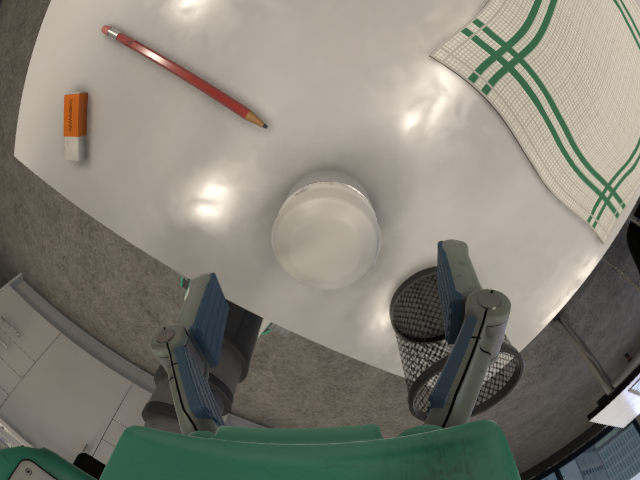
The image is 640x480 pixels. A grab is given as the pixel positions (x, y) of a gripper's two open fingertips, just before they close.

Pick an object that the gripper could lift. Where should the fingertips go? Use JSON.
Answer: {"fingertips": [[261, 220], [392, 229]]}

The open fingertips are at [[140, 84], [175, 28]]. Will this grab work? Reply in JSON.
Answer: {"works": true}

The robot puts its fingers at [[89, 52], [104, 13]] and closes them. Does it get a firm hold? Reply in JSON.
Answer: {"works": false, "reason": "misses"}

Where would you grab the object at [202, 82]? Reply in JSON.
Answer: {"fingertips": [[161, 88], [183, 43]]}

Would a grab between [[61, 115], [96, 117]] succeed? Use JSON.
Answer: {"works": true}

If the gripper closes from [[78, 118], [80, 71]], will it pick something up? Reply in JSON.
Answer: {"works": false, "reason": "finger_hits_object"}

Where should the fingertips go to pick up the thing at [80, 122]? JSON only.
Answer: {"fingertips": [[77, 166], [81, 83]]}

